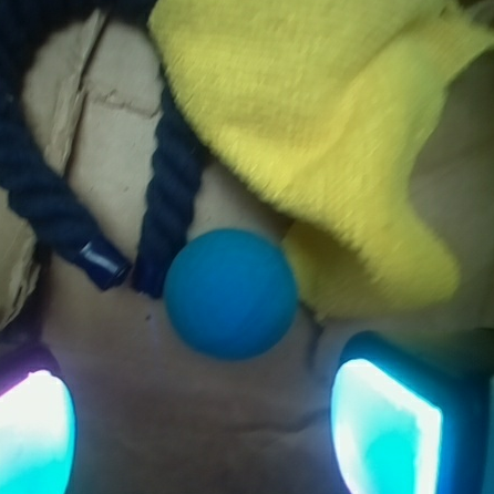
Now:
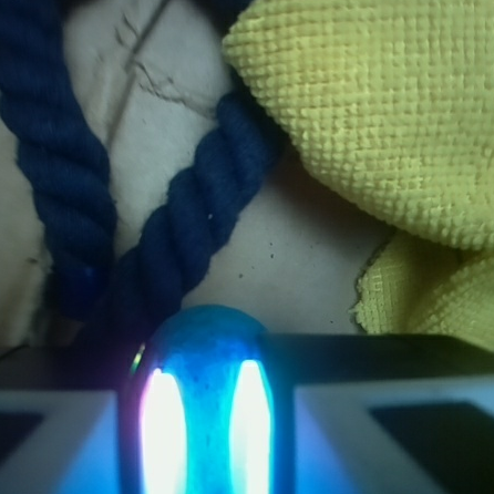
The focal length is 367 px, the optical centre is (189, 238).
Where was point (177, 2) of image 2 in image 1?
[113, 31]
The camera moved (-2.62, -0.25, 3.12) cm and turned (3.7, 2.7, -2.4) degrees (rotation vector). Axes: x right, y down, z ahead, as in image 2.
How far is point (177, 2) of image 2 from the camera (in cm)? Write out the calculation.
Match in image 1: (113, 31)
Lens distortion: too large to triangulate
Estimated depth ≈ 9.8 cm
